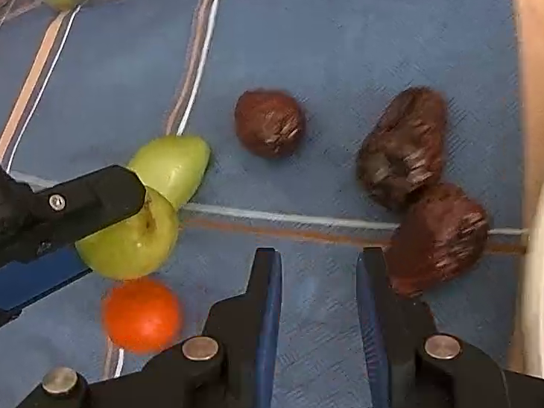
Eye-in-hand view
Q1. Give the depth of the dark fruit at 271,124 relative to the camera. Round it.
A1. about 21cm

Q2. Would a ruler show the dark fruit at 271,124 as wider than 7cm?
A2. no

